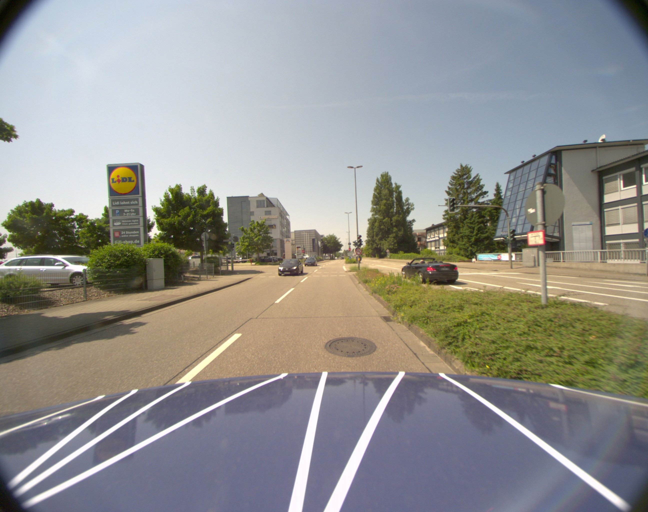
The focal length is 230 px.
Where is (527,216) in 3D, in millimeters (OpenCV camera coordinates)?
(2970, -621, 3335)

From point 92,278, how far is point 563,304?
1704cm

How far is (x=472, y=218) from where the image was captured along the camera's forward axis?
3651cm

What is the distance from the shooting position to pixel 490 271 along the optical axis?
66.7ft

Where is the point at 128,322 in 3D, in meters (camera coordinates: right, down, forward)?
(-5.33, 1.75, 6.18)

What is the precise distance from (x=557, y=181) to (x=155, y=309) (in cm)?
3830

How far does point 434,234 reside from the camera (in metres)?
72.2

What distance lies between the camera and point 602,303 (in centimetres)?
720

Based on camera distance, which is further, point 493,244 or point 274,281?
point 493,244

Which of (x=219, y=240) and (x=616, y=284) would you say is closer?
(x=616, y=284)

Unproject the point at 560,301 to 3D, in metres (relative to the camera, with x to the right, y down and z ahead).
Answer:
(7.90, 1.43, 7.65)

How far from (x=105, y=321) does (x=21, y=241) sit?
112 ft

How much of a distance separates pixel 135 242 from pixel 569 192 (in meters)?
41.6

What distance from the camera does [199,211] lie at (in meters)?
22.4

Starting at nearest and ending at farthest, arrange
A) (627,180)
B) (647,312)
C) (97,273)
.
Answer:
(647,312) < (97,273) < (627,180)

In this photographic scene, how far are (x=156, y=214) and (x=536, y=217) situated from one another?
82.3ft

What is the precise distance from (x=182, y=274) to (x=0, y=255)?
36.0 metres

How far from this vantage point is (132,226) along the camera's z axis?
47.1 ft

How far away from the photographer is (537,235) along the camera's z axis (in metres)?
3.20

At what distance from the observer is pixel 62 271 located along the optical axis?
9927mm

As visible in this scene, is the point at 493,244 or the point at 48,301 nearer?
the point at 48,301

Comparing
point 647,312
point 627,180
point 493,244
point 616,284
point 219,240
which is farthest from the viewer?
point 493,244

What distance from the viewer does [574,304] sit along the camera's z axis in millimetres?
7138
